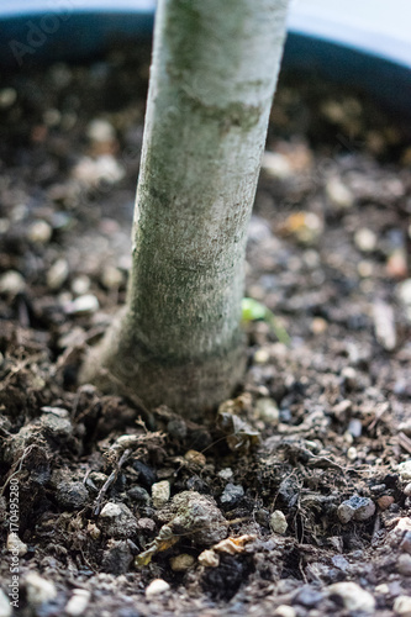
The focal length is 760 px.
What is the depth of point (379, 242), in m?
0.317
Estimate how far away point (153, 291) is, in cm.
22.0
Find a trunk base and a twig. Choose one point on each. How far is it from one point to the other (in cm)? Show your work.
Trunk base: at (163, 374), depth ≈ 23.6 cm
Twig: at (110, 481), depth ≈ 21.7 cm
Difference in the image plane ≈ 3.2 cm
Depth difference = 23.6 − 21.7 = 1.9 cm
Total distance = √(difference in the image plane² + depth difference²) = √(3.2² + 1.9²) = 3.7 cm
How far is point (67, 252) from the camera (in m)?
0.299
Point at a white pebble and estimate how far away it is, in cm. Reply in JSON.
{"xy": [98, 170], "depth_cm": 33.0}
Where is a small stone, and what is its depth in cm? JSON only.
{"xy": [195, 518], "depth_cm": 20.6}
